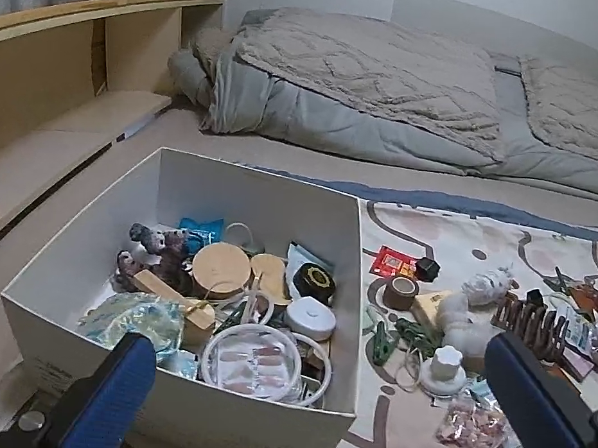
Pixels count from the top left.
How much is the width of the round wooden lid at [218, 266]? 6.4 cm.
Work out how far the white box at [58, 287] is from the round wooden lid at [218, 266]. 18.0 cm.
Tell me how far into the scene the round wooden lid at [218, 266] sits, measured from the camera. 42.5 cm.
